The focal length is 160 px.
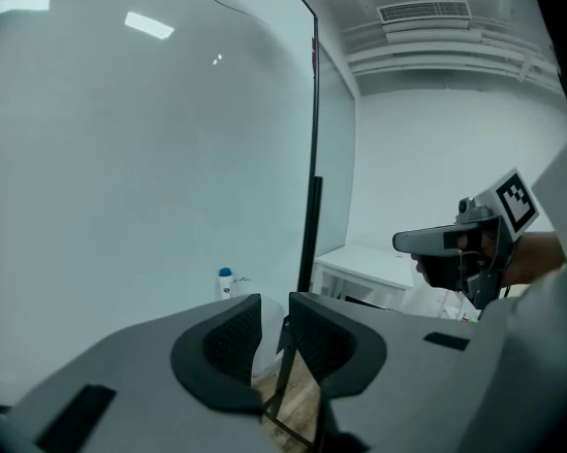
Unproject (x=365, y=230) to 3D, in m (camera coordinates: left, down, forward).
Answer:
(-0.859, 0.047, 1.557)

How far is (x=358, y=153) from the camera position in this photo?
5.186 feet

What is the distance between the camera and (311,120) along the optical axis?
0.959ft

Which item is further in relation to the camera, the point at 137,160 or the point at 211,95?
the point at 211,95

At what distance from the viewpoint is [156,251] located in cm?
11.8

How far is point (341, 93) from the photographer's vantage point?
3.728 feet

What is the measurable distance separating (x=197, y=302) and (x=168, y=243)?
81 millimetres

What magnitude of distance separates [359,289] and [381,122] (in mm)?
1964

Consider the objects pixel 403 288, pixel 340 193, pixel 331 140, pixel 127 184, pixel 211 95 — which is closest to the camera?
pixel 127 184

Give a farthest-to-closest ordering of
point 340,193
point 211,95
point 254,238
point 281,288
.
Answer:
1. point 340,193
2. point 281,288
3. point 254,238
4. point 211,95

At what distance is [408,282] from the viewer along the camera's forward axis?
740mm

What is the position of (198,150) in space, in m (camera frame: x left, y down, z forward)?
(0.085, -0.078, 0.134)

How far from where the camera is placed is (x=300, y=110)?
0.26m

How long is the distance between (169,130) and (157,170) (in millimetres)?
40

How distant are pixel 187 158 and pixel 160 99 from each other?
63 millimetres

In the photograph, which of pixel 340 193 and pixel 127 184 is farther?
pixel 340 193

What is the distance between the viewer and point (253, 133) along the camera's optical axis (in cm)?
18.5

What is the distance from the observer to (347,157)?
1.34m

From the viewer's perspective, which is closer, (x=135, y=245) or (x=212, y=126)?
(x=135, y=245)

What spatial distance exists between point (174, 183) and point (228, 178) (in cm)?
6.3

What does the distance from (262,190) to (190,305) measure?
175mm

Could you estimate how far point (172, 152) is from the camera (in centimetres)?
11.5

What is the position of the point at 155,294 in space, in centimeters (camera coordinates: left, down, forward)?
(12.5, 6.9, 11.9)
